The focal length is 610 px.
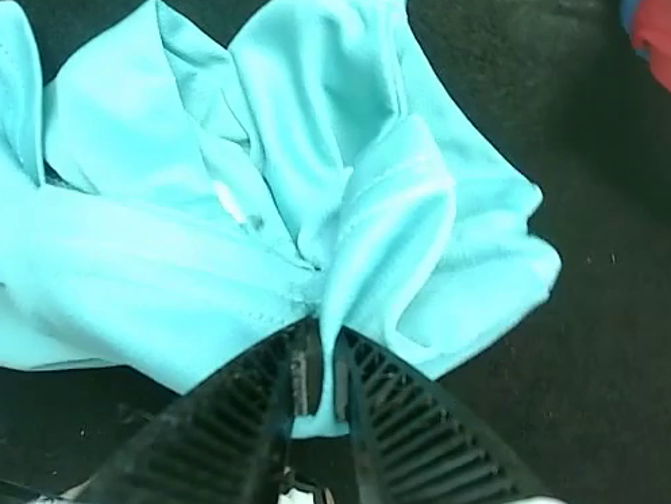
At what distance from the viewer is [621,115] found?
21.8cm

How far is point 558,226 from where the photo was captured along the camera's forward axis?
23.2cm

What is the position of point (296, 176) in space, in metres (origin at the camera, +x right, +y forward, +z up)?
(-0.012, 0.188, 0.023)

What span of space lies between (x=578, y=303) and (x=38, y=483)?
9.61 inches

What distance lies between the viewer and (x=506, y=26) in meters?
0.208

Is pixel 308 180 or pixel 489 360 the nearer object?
pixel 308 180

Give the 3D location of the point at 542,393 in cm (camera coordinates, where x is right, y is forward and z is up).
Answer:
(8.6, 25.7, -5.9)

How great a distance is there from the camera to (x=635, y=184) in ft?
0.744

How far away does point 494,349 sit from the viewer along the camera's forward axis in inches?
9.85

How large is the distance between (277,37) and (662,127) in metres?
0.141

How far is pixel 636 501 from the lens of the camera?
0.273 m

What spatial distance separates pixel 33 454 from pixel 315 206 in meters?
0.183

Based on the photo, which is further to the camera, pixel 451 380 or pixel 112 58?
pixel 451 380

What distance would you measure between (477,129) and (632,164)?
0.059 metres

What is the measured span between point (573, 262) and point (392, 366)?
144mm

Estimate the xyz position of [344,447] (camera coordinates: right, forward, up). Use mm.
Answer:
(4, 262, -83)

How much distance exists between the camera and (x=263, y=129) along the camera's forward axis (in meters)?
0.189

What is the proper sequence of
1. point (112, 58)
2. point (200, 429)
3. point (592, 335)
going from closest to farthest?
1. point (200, 429)
2. point (112, 58)
3. point (592, 335)

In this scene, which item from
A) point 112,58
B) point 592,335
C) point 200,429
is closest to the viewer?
point 200,429

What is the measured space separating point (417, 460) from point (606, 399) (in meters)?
0.194

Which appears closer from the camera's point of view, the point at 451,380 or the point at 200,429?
the point at 200,429

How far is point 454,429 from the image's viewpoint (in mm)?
100

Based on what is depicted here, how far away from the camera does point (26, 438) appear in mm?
268
